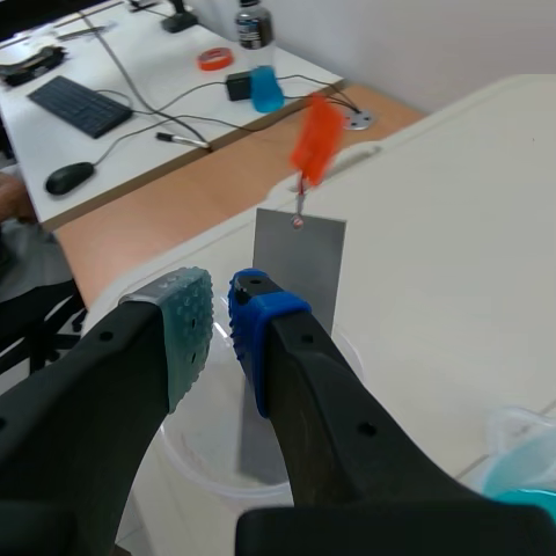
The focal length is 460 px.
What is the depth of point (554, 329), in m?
0.286
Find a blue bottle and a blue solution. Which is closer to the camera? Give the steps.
Blue bottle: pixel (253, 17), depth ≈ 79.8 cm
Blue solution: pixel (269, 99), depth ≈ 91.7 cm
Compare the depths: 79.8 < 91.7
Closer to the camera: blue bottle
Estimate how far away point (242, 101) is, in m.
0.968
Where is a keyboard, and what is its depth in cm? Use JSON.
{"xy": [86, 109], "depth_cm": 104.8}
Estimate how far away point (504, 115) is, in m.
0.439
